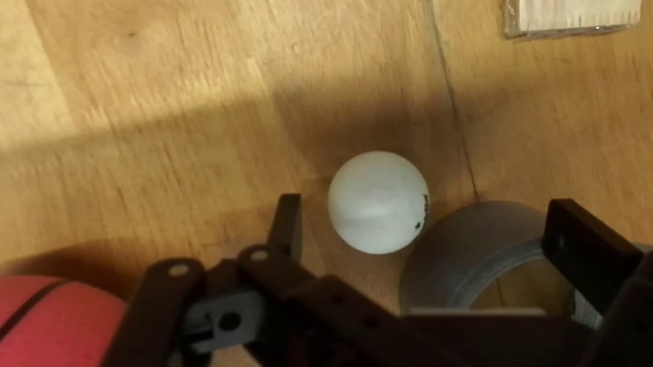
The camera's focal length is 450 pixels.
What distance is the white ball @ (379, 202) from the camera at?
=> Approximately 159 millimeters.
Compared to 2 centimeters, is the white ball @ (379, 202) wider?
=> yes
